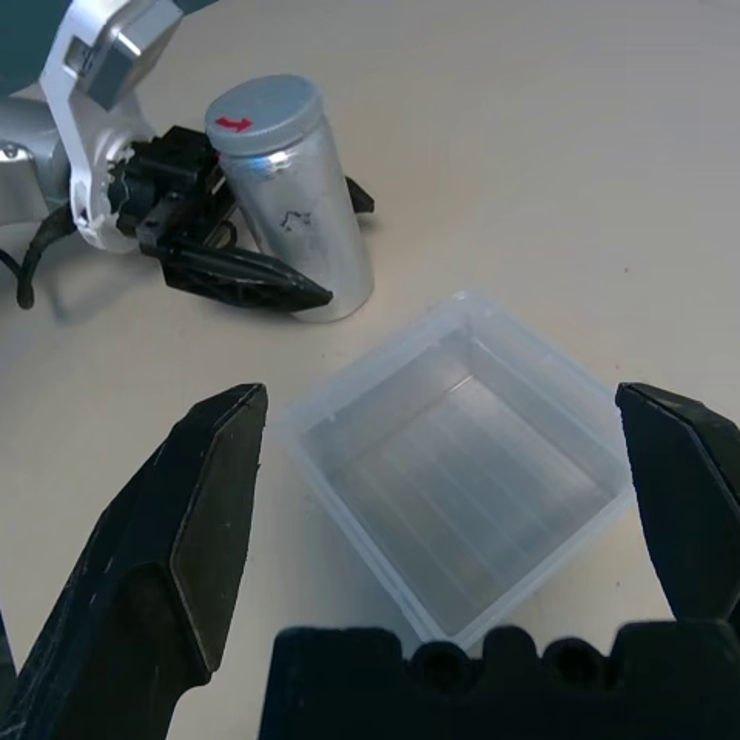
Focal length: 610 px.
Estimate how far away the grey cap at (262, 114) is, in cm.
25.0
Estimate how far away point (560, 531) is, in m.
0.224
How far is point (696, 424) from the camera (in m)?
0.096
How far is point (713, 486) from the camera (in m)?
0.086
